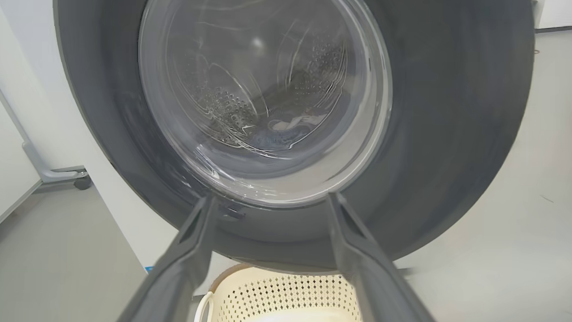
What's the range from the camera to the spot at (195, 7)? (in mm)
354
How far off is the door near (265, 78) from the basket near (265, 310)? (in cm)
44.9
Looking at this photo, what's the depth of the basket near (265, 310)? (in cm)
55.3
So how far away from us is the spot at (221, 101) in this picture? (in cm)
43.8
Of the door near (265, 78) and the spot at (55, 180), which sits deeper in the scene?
spot at (55, 180)
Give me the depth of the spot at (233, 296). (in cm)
51.1
